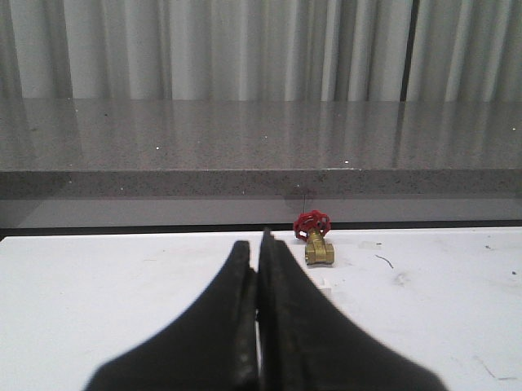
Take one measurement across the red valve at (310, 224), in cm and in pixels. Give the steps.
Physical span ≈ 5.0 cm
Edge pixels: (294, 230), (329, 219)
Apparent span = sqrt((329 - 294)^2 + (230 - 219)^2) = 37 px
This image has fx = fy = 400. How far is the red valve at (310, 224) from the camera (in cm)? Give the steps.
Distance = focal length * physical span / apparent span = 400 * 5.0 / 37 = 54.1 cm
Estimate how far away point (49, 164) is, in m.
0.564
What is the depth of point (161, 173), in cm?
55.2
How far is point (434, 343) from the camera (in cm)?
37.7
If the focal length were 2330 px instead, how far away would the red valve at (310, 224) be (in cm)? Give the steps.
Distance = focal length * physical span / apparent span = 2330 * 5.0 / 37 = 314.9 cm
